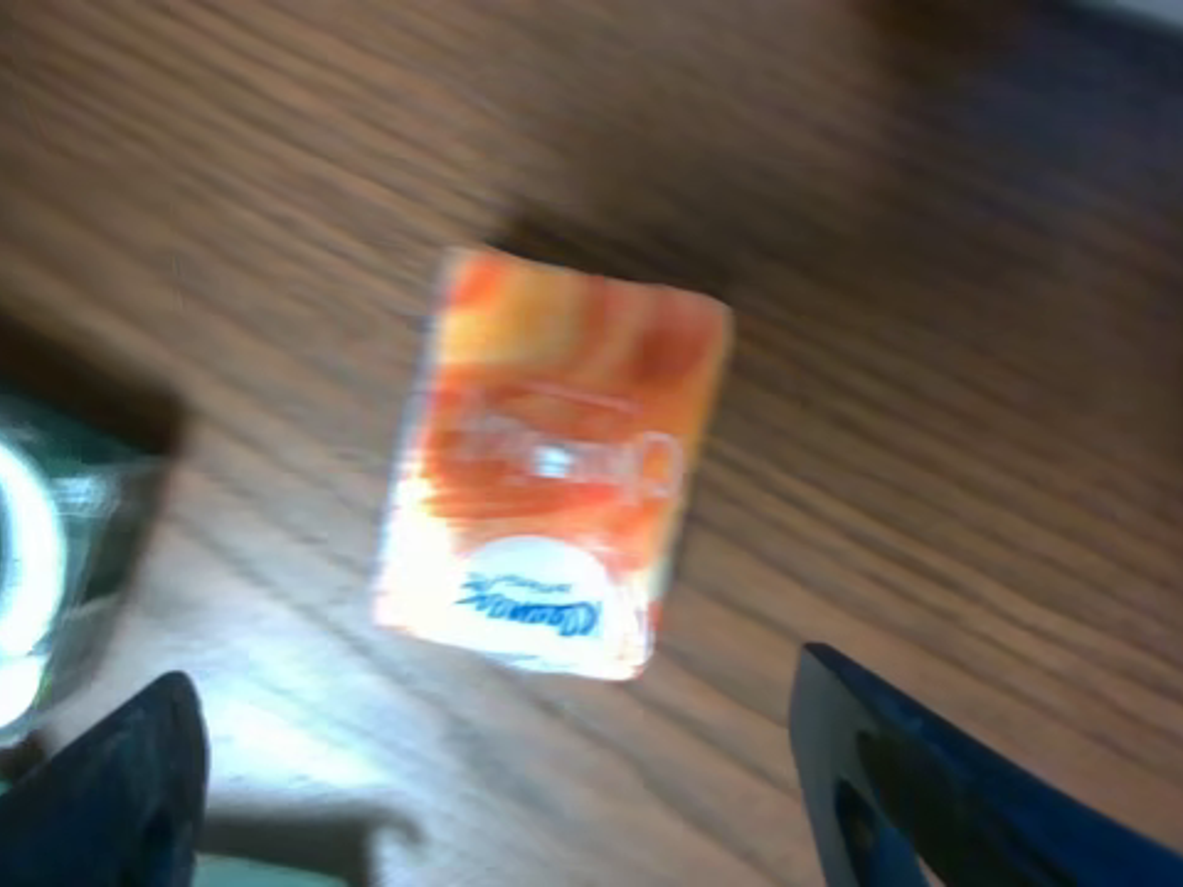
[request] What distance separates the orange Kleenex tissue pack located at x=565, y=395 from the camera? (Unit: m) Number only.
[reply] 0.142
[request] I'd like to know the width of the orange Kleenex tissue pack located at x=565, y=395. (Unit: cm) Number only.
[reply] 5.3
